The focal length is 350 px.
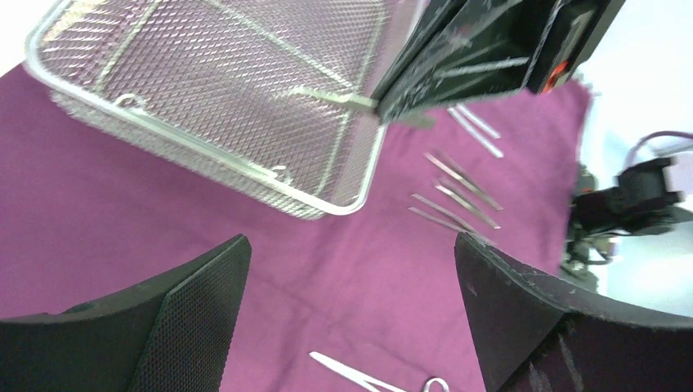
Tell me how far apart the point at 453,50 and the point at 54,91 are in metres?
0.26

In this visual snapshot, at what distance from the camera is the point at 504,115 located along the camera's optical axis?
537mm

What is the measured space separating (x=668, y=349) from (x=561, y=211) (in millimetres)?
556

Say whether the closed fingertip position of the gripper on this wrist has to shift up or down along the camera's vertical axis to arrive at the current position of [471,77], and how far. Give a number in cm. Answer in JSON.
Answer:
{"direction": "up", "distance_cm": 8.3}

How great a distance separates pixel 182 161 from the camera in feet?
0.93

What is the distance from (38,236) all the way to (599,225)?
63.8cm

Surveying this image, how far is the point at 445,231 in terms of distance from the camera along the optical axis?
424 millimetres

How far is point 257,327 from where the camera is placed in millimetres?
299

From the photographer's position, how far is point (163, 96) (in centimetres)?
30.9

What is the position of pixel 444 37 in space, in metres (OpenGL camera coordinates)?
(0.042, 0.073, -0.161)

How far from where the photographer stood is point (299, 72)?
38.2cm

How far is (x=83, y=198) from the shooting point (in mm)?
264

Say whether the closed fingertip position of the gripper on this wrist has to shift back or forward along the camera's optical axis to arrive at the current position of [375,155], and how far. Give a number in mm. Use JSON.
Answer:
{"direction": "forward", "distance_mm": 168}

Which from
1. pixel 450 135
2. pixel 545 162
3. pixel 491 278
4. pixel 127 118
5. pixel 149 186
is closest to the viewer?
pixel 491 278

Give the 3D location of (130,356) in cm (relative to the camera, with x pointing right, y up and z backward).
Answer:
(-4.4, -3.2, -6.9)

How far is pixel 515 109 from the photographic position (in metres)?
0.55

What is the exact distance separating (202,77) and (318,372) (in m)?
0.29

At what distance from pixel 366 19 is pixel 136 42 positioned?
0.878ft

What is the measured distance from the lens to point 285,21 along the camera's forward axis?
0.39m

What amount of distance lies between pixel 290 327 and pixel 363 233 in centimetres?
11.7

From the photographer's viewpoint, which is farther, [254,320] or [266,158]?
[266,158]

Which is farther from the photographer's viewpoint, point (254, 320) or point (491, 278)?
point (254, 320)

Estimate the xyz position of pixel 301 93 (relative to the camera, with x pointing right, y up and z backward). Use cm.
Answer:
(-5.4, 10.9, -37.6)

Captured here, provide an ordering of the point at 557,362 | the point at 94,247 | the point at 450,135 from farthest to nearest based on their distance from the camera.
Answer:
the point at 450,135, the point at 94,247, the point at 557,362

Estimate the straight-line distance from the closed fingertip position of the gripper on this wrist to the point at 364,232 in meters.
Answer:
0.22

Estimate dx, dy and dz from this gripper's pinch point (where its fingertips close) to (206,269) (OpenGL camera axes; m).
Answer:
(-0.043, -0.003, 0.045)
